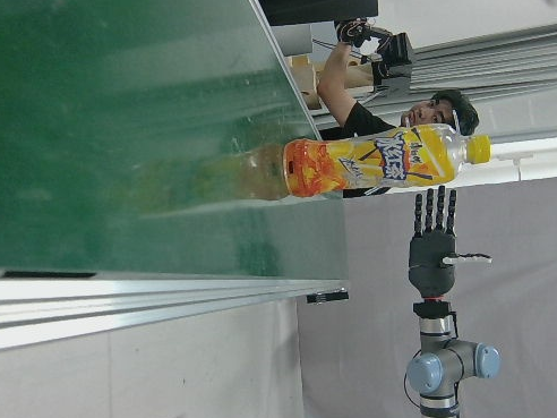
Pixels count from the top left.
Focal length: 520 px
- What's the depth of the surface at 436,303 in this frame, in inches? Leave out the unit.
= 48.3
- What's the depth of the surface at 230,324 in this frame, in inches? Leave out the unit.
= 38.6
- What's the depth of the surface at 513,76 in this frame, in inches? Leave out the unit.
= 110.4
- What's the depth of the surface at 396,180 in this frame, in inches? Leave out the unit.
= 22.6
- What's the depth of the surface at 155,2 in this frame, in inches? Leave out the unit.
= 10.0
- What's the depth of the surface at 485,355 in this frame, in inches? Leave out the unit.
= 44.9
